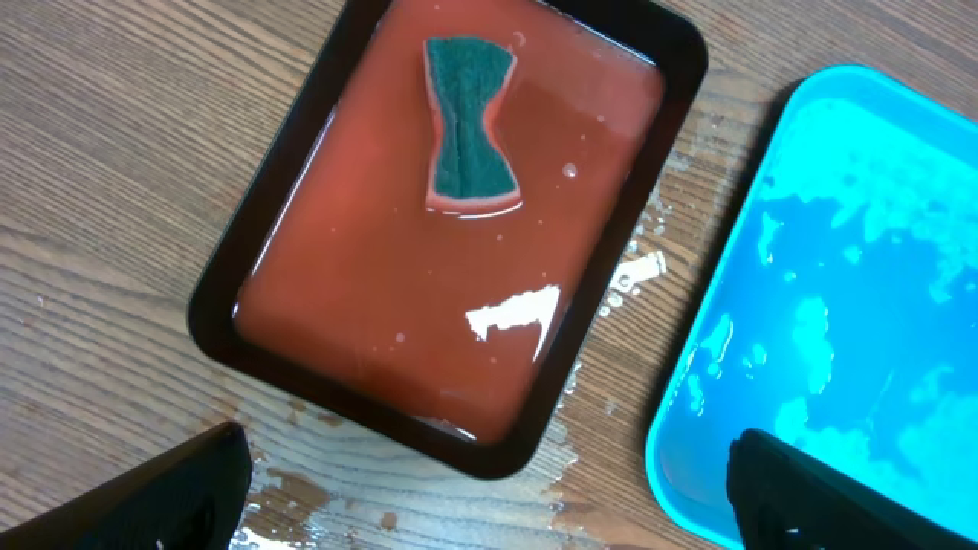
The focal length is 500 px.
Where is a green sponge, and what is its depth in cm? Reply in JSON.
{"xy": [466, 127], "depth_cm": 26.6}
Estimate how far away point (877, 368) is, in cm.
31.1
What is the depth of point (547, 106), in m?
0.297
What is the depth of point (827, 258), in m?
0.311
